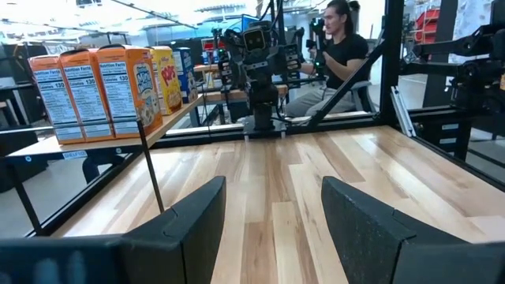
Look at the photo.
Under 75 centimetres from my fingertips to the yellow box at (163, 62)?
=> Yes.
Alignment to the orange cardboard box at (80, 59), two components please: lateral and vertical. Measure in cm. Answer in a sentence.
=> The offset is 23.5 centimetres left and 4.7 centimetres up.
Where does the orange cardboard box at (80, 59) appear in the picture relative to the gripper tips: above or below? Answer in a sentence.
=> In the picture, the orange cardboard box at (80, 59) is above the gripper tips.
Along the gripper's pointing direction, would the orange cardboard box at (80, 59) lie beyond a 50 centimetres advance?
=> No.
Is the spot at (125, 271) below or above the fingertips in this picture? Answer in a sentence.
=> The spot at (125, 271) appears below the fingertips in the picture.
